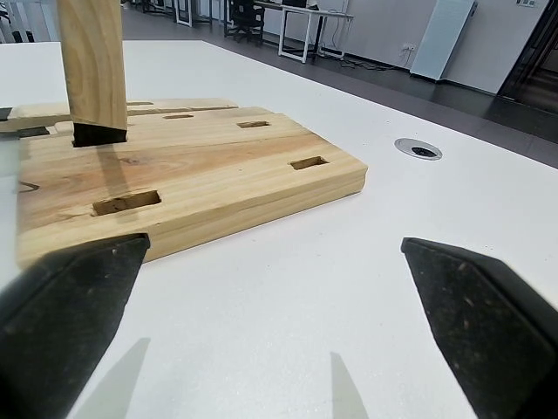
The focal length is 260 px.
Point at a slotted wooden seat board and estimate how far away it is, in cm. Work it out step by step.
Pixel: (219, 167)
Opposite edges: (21, 185), (365, 175)
Size in the image = √((365 - 21)² + (185 - 175)²) = 344 px
Actual size ≈ 22.3 cm
Depth = focal length × actual size / size in the image = 260 × 22.3 / 344 = 16.9 cm
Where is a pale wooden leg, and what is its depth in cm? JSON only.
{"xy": [91, 71], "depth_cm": 15.3}
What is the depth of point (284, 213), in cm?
18.1
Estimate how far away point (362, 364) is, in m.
0.119
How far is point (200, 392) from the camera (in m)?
0.103
